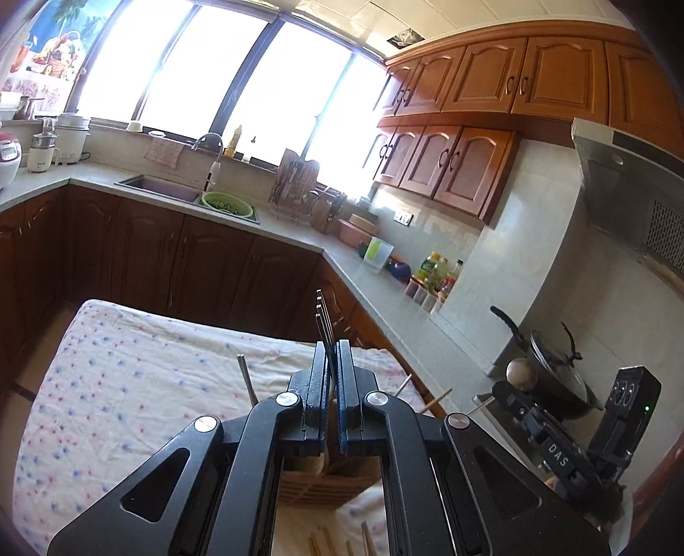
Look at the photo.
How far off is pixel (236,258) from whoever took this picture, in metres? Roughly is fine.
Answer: approx. 1.23 m
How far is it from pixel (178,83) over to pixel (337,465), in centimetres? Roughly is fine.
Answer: approx. 216 cm
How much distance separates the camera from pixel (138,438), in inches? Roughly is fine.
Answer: approx. 9 in
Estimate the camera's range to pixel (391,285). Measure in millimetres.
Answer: approx. 1285 mm
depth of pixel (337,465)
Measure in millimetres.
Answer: approx. 240 mm
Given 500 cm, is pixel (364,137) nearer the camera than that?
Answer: yep
